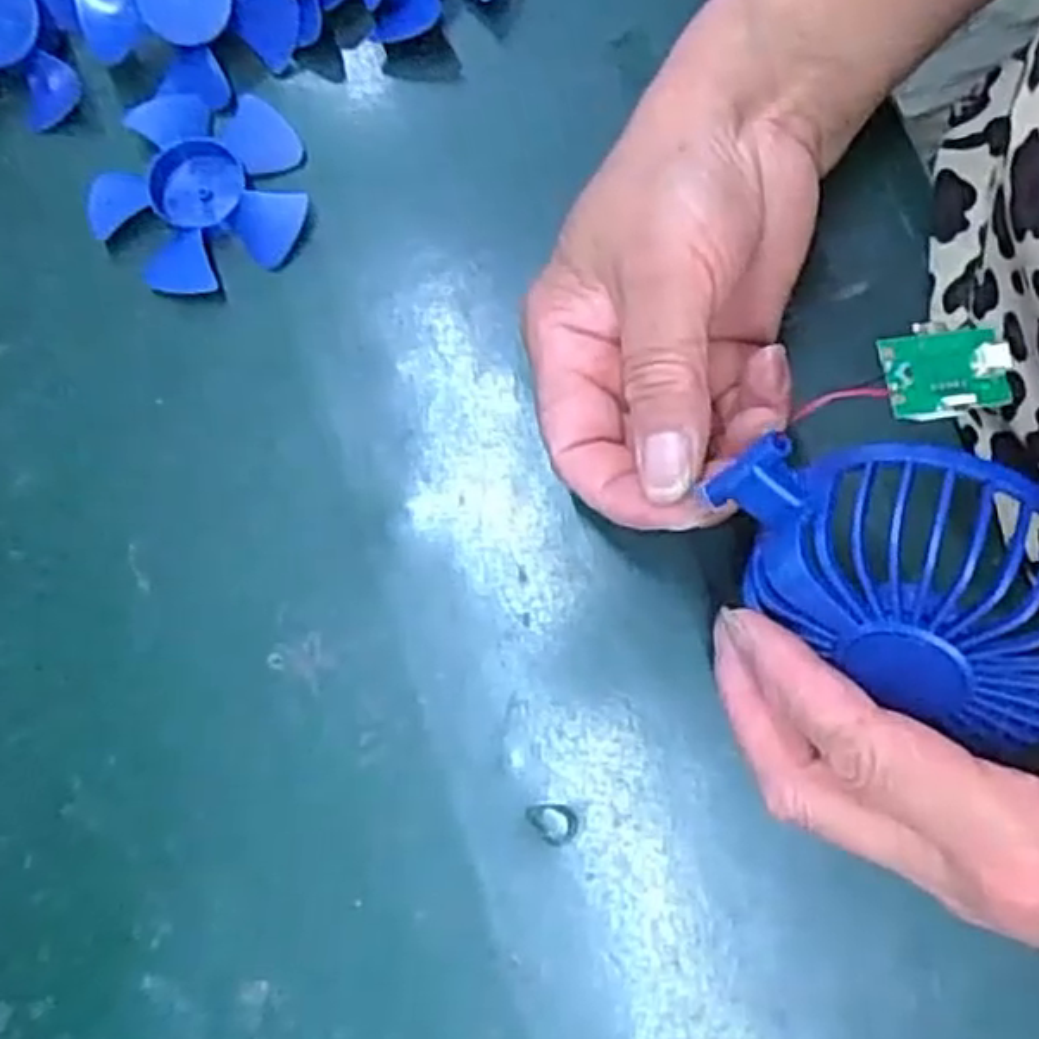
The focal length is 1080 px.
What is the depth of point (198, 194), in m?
0.36
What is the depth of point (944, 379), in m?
0.26
